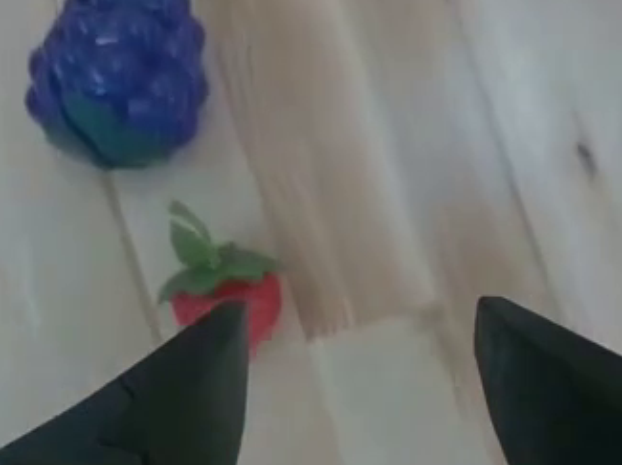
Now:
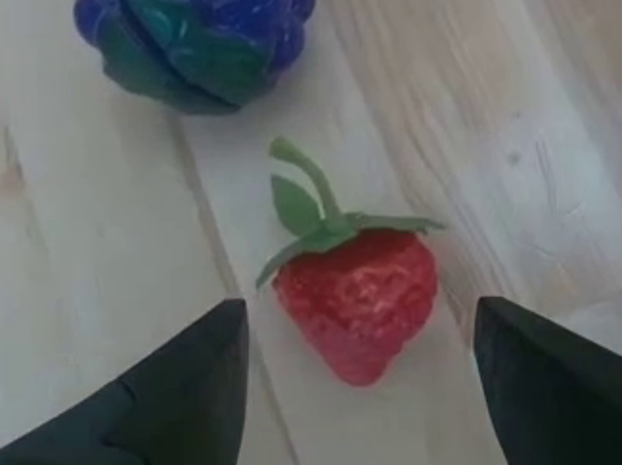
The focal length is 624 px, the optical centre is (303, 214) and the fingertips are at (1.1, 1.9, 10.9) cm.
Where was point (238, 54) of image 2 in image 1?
[146, 142]
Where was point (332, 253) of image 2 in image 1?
[207, 288]
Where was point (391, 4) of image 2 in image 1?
[271, 83]
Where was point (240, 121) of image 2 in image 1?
[152, 167]
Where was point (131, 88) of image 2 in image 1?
[67, 154]
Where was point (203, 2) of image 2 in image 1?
[122, 109]
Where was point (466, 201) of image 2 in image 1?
[313, 239]
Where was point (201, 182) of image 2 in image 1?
[121, 214]
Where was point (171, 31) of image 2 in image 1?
[98, 130]
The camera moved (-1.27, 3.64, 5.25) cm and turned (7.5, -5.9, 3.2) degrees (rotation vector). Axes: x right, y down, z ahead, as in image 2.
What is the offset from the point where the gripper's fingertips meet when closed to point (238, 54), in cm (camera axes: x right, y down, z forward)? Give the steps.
Match in image 1: (146, 142)
Lens distortion: small
Without the rotation = (146, 142) rotated by (-7.5, 5.9, -3.2) degrees = (212, 232)
Shift in y = 232 - 54 = 178 px
Pixels from centre = 232 - 214 = 18 px
Depth = (focal length * move down - pixels from centre * move ahead) / shift = (624 * 3.64 - 18 * 5.25) / 178 = (2271.36 - 94.5) / 178 = 2176.86 / 178 = 12.2 cm
Right of the camera = (x - centre x) * depth / focal length = (238 - 303) * 12.2 / 624 = -1.3 cm
Down from the camera = (y - centre y) * depth / focal length = (54 - 214) * 12.2 / 624 = -3.1 cm
From the fingertips = (right, down, depth) - fingertips = (-1.3, -3.1, 12.2) - (1.1, 1.9, 10.9) = (-2.4, -5.0, 1.3) cm
Between the fingers? no
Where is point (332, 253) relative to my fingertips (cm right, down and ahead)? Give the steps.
Match in image 1: (207, 288)
Lens distortion: small
Without the rotation = (207, 288) rotated by (-7.5, 5.9, -3.2) degrees = (277, 375)
Shift in y = 375 - 253 = 122 px
Pixels from centre = 375 - 214 = 161 px
Depth = (focal length * move down - pixels from centre * move ahead) / shift = (624 * 3.64 - 161 * 5.25) / 122 = (2271.36 - 845.25) / 122 = 1426.11 / 122 = 11.7 cm
Right of the camera = (x - centre x) * depth / focal length = (332 - 303) * 11.7 / 624 = 0.5 cm
Down from the camera = (y - centre y) * depth / focal length = (253 - 214) * 11.7 / 624 = 0.7 cm
From the fingertips = (right, down, depth) - fingertips = (0.5, 0.7, 11.7) - (1.1, 1.9, 10.9) = (-0.6, -1.2, 0.8) cm
Between the fingers? maybe
